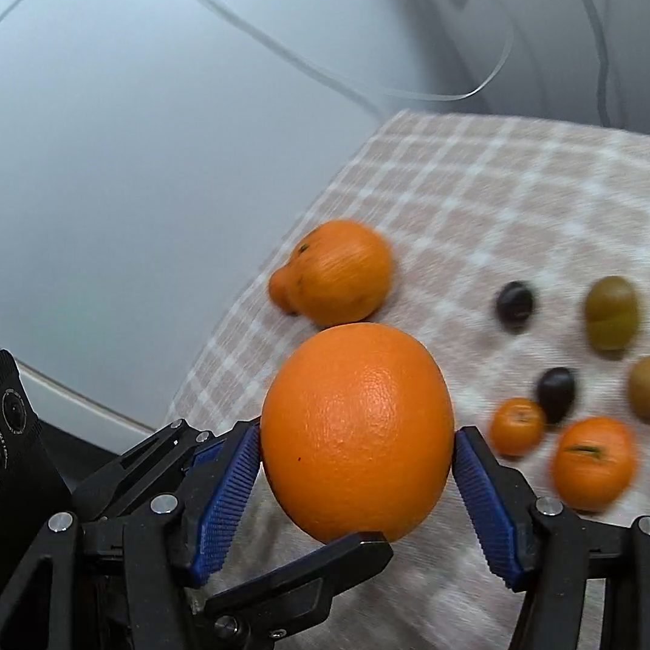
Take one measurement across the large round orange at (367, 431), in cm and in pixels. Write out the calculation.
True span: about 5.8 cm
Endpoints: (260, 435), (453, 429)
Span in the image = sqrt((453 - 260)^2 + (435 - 429)^2) = 193 px
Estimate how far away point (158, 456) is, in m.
0.15
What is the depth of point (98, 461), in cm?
35.1
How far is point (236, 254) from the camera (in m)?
0.35
